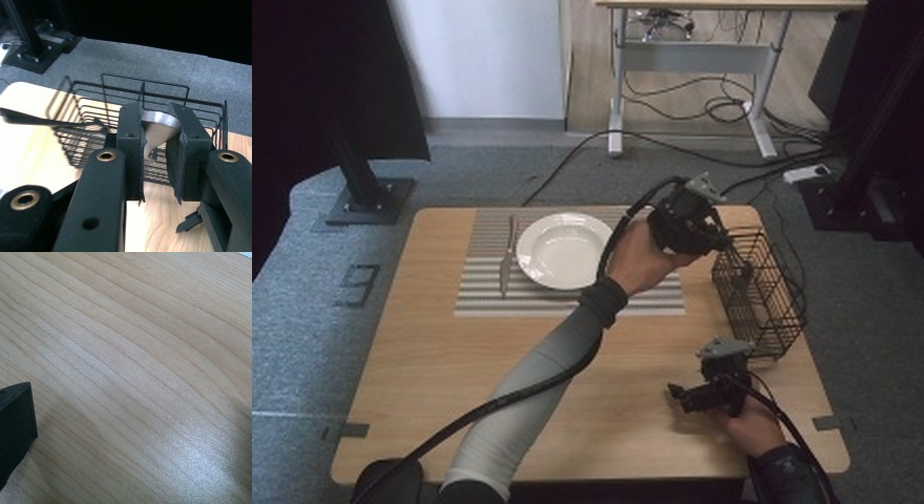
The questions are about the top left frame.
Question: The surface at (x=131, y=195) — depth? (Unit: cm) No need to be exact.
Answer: 9 cm.

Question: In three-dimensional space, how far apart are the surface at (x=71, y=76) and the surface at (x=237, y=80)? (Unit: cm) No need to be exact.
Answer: 100 cm.

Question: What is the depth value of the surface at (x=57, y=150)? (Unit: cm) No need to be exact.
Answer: 40 cm.

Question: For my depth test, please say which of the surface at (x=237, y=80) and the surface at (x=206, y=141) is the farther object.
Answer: The surface at (x=237, y=80).

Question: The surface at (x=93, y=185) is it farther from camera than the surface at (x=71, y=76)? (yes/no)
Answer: No.

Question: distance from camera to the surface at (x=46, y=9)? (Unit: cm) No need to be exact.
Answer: 155 cm.

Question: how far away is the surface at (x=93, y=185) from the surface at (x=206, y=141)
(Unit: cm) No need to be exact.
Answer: 4 cm.

